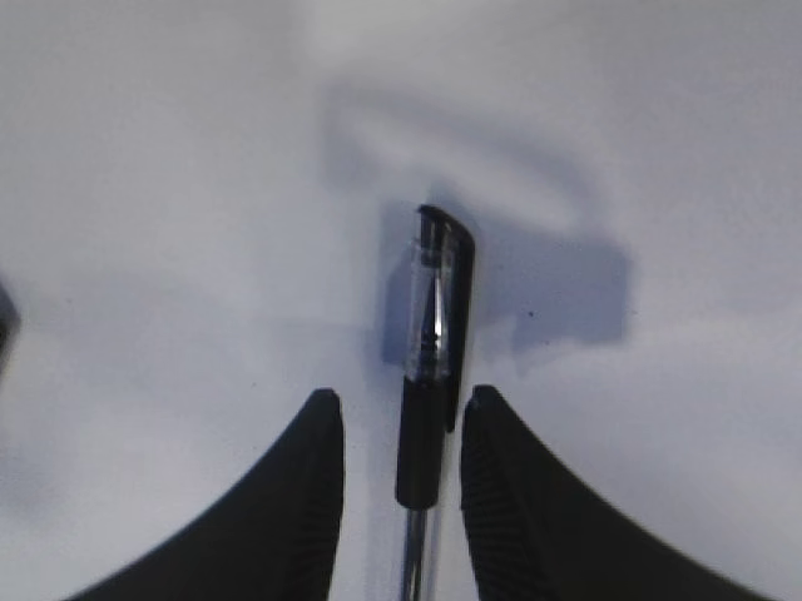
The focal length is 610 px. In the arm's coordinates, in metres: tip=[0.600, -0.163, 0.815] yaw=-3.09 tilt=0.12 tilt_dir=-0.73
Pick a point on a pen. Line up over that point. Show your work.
Pen: pixel (431, 363)
Spot straight below the gripper: (401, 367)
Gap right in the picture ≈ 0.006 m
Gap up in the picture ≈ 0.002 m
Picture right, in the arm's axes = (cos(yaw), sin(yaw)) = (cos(-3.09), sin(-3.09)) = (-0.999, -0.052)
Picture up, in the arm's axes = (-sin(yaw), cos(yaw)) = (0.052, -0.999)
Move = gap right × picture right + gap up × picture up = 0.006 × (-0.999, -0.052) + 0.002 × (0.052, -0.999) = (-0.006, -0.002) m
New position = tip + move = (0.600, -0.163) + (-0.006, -0.002) = (0.594, -0.165) m
Length of the move = √((-0.006)² + (-0.002)²) = 0.006 m
Lined up before the move (within 0.02 m)? 0.006 < 0.02, so yes
